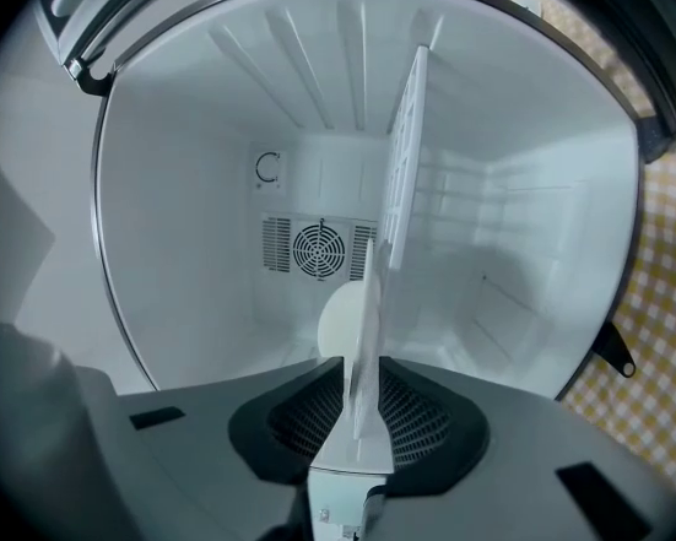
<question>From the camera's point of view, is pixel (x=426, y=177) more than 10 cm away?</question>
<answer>yes</answer>
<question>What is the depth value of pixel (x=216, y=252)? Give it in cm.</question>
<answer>24 cm</answer>
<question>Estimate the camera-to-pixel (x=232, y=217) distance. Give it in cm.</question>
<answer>26 cm</answer>
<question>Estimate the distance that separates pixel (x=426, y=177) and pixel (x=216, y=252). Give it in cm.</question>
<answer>32 cm</answer>
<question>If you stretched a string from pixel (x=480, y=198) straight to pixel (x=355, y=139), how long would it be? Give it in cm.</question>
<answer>20 cm</answer>
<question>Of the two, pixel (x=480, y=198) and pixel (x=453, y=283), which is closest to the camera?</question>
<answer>pixel (x=480, y=198)</answer>
